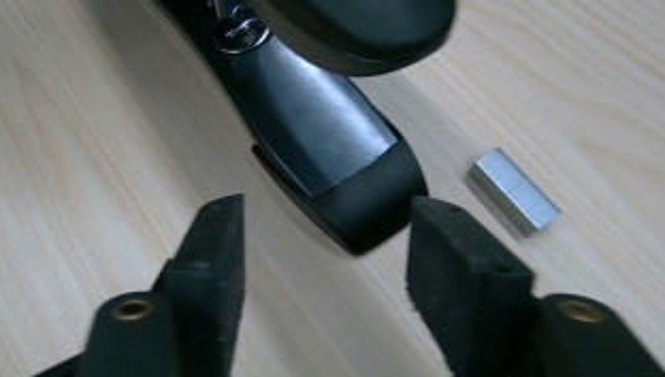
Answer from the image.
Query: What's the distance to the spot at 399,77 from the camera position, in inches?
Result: 8.4 in
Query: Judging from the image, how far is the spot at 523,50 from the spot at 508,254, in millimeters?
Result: 171 mm
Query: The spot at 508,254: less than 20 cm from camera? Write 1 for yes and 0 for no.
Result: 1
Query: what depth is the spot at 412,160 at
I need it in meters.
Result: 0.182 m
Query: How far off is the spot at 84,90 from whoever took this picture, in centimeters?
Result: 20.7 cm
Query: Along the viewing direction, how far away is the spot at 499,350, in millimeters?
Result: 75 mm
